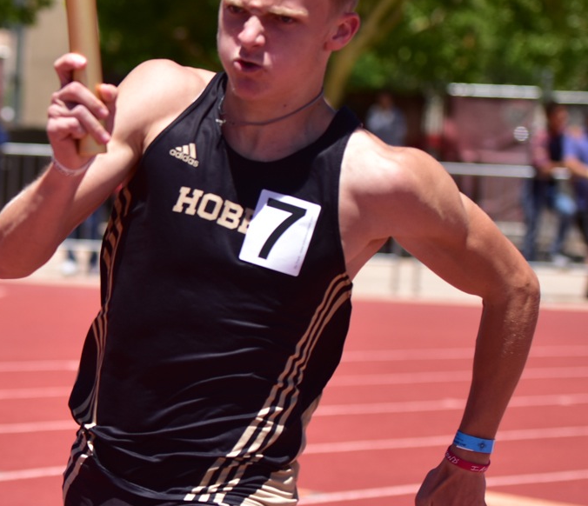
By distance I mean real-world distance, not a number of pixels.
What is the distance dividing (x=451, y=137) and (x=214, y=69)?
3721 millimetres

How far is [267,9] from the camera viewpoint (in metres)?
2.91

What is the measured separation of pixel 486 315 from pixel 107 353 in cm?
82

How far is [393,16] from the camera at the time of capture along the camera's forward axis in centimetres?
2223

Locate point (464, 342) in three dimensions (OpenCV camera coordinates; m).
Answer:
(1.48, 0.77, 13.02)

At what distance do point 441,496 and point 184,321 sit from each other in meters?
0.74

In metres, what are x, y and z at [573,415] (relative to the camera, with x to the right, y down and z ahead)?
(1.84, 1.07, 9.95)

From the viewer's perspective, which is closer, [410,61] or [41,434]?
[41,434]

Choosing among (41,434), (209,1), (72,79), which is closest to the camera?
(72,79)

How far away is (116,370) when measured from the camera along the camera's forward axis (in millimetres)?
3053

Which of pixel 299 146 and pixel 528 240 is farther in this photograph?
pixel 528 240

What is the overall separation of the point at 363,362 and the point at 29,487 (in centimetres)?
476

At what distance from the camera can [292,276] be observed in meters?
3.01

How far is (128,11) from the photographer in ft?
68.5

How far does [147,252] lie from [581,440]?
652 centimetres

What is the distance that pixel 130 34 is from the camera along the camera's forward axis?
21.1 metres

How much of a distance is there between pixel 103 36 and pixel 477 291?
1878 cm

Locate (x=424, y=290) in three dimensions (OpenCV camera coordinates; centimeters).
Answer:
(146, 43, 1689)

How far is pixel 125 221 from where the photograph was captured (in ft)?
10.1

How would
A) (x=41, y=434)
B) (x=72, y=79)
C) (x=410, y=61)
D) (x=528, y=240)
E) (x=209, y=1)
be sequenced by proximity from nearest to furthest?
(x=72, y=79) → (x=41, y=434) → (x=528, y=240) → (x=209, y=1) → (x=410, y=61)

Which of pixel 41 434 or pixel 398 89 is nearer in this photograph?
pixel 41 434

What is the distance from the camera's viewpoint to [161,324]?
3.00m

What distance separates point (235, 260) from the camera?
298cm
